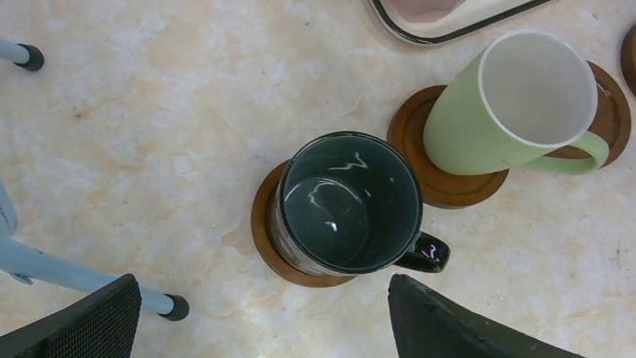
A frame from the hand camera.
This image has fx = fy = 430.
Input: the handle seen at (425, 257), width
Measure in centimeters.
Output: 2.6 centimeters
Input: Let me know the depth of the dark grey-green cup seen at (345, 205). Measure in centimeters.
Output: 35.1 centimeters
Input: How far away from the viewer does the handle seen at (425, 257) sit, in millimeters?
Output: 278 millimeters
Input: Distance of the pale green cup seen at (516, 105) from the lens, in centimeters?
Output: 32.4 centimeters
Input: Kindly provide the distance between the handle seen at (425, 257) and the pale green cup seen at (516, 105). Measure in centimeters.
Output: 15.0 centimeters
